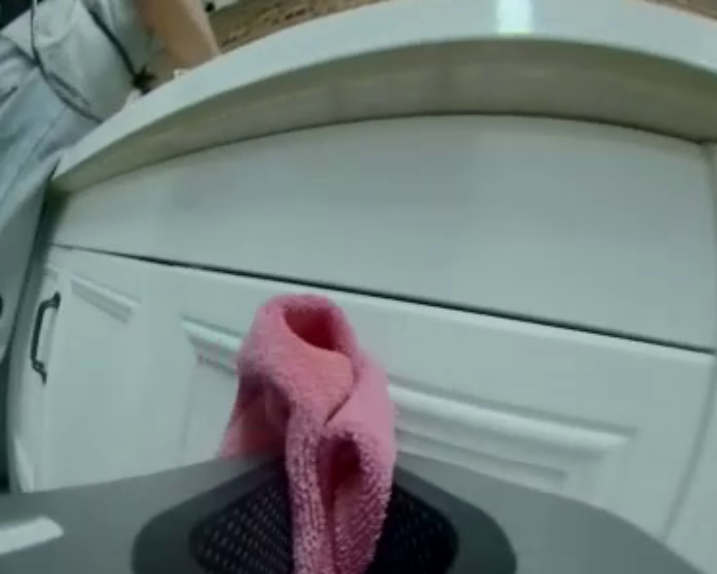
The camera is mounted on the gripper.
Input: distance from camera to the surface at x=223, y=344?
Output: Roughly 14.6 centimetres
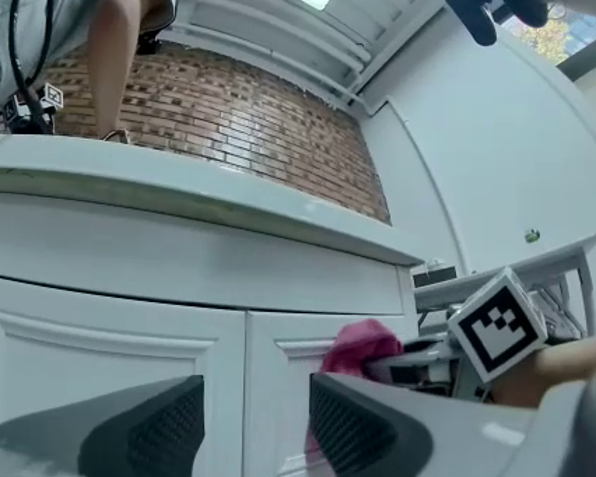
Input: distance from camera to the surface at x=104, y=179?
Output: Roughly 13.8 centimetres
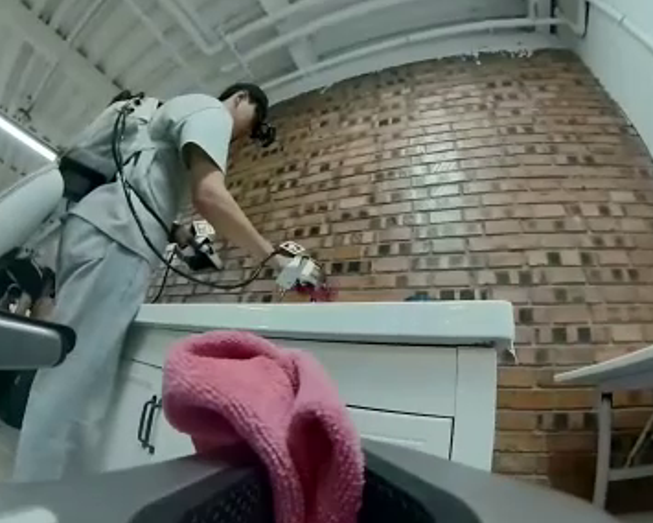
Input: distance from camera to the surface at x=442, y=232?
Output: Roughly 97.1 centimetres
